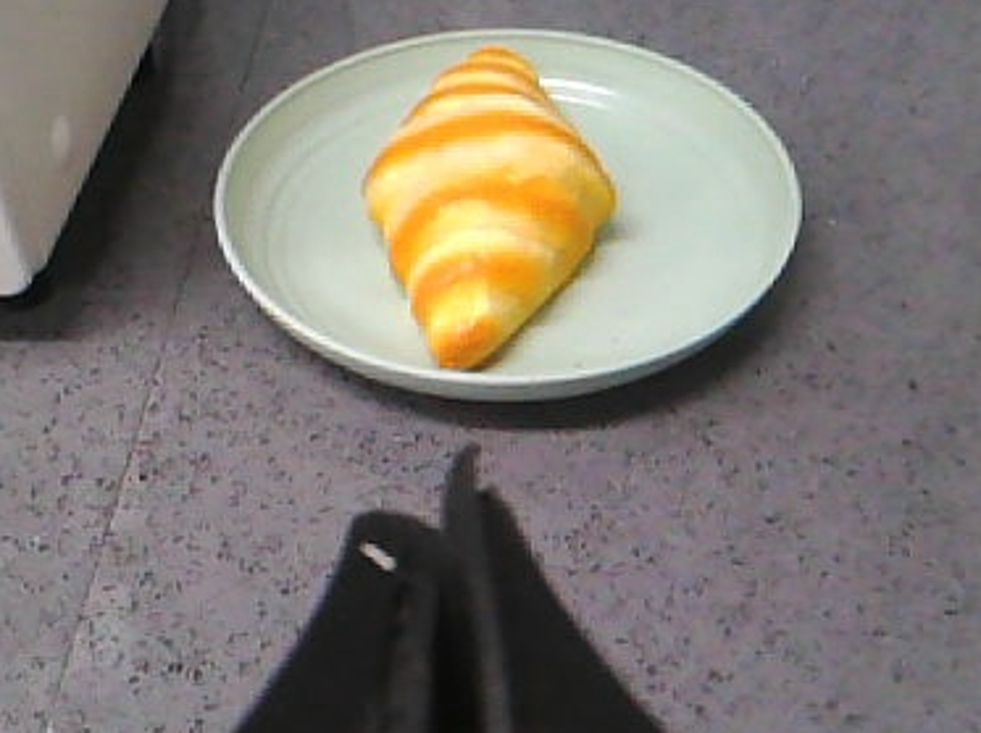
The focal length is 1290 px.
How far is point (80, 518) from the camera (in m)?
0.373
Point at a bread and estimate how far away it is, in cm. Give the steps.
Position in the image: (490, 198)
Opposite edges: (393, 267), (580, 135)
Span in the image = √((580 - 393)² + (267 - 135)²) = 229 px
Physical span ≈ 7.5 cm
Distance = focal length · physical span / span in the image = 1290 · 7.5 / 229 = 42.2 cm
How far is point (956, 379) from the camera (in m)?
0.400
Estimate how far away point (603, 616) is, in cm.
34.1
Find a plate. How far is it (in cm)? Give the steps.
Position in the image: (695, 245)
Opposite edges: (216, 215), (800, 215)
Span in the image = 800 - 216 = 584 px
Physical span ≈ 19.3 cm
Distance = focal length · physical span / span in the image = 1290 · 19.3 / 584 = 42.6 cm
